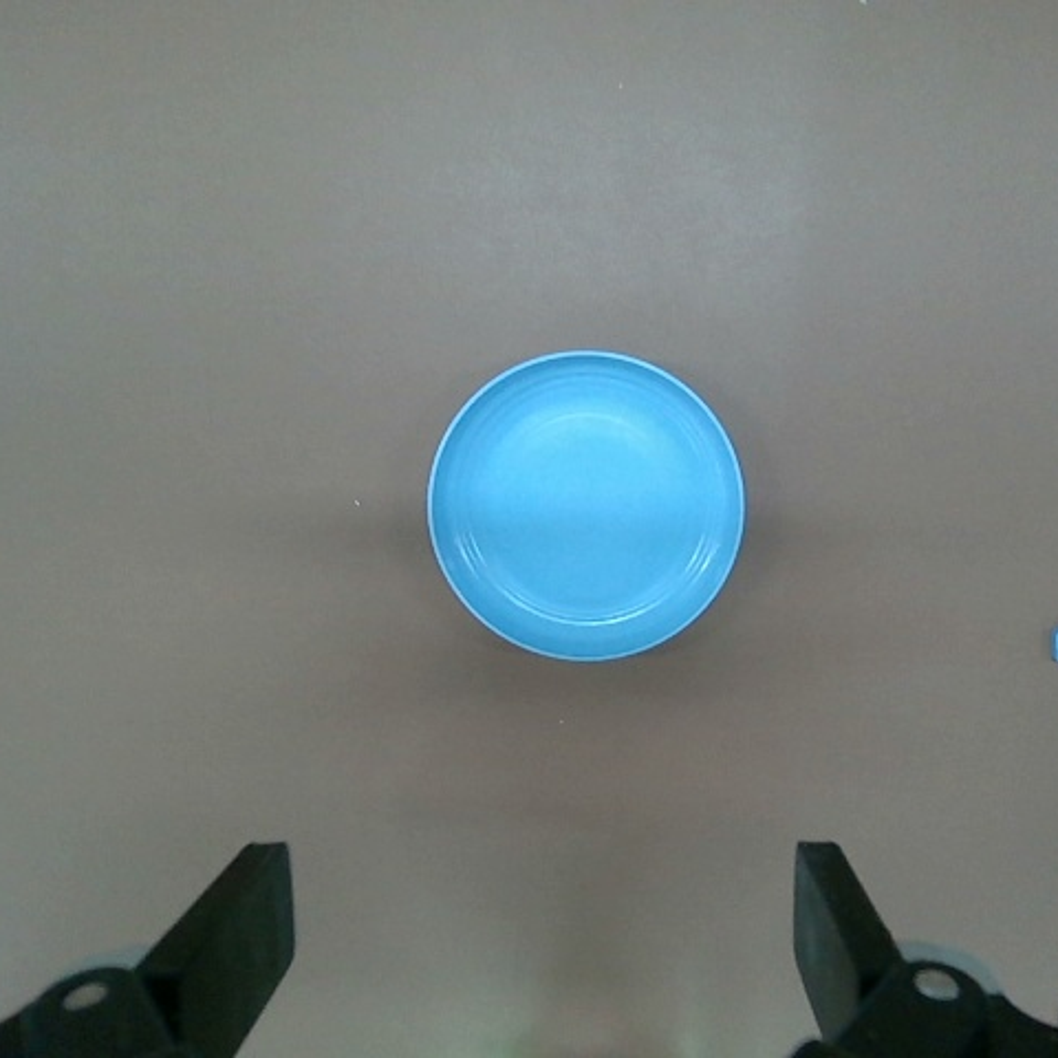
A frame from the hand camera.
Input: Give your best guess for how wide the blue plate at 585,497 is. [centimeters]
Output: 19.7 centimeters.
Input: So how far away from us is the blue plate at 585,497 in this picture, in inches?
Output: 21.8 inches.
